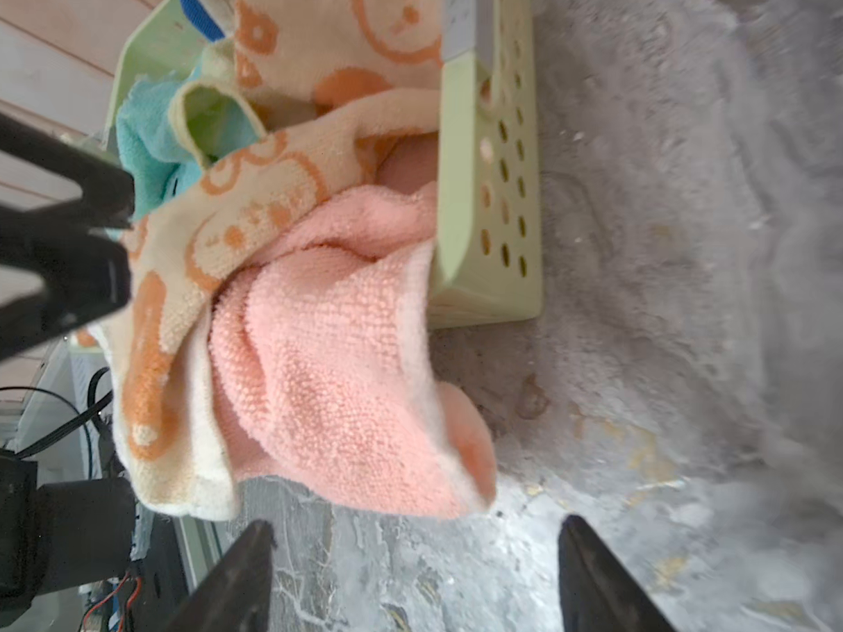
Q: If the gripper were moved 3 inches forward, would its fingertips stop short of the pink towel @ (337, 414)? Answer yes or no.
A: no
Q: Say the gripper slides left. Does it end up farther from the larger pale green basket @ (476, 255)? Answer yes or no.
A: yes
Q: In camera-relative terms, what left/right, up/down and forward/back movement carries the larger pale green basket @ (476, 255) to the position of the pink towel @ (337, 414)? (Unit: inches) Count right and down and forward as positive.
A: [-1.6, 1.8, 0.8]
